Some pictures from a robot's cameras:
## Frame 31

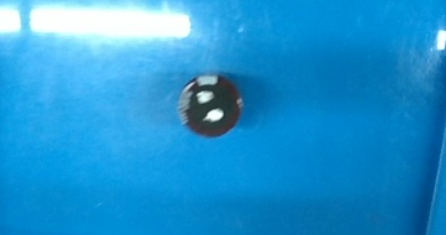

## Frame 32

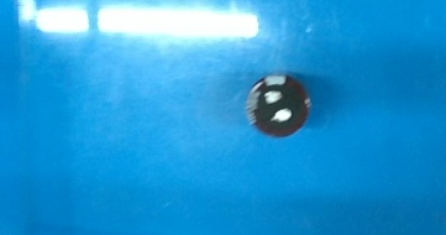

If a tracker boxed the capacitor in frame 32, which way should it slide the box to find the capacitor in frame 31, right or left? left
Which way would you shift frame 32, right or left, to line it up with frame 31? left
